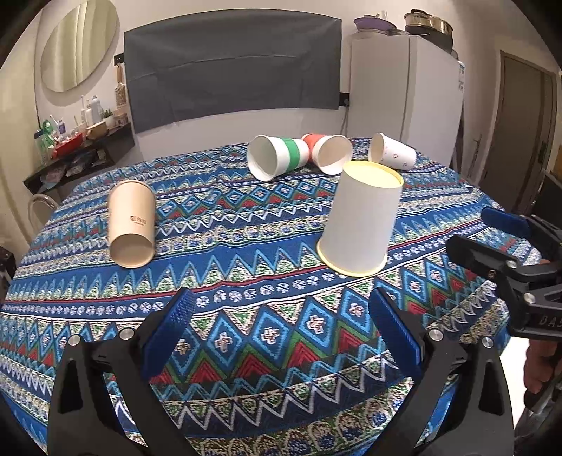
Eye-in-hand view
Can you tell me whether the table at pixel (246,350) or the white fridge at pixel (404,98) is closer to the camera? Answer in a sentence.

Depth-wise, of the table at pixel (246,350) and the white fridge at pixel (404,98), the nearer is the table.

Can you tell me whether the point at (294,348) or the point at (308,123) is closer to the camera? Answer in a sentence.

Depth-wise, of the point at (294,348) and the point at (308,123), the nearer is the point at (294,348).

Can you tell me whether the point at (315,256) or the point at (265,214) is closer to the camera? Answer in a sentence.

Depth-wise, of the point at (315,256) and the point at (265,214), the nearer is the point at (315,256).

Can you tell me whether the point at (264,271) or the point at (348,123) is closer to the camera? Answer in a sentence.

Depth-wise, of the point at (264,271) and the point at (348,123), the nearer is the point at (264,271).

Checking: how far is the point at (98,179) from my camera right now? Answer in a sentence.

The range from the camera to the point at (98,179) is 387 mm.

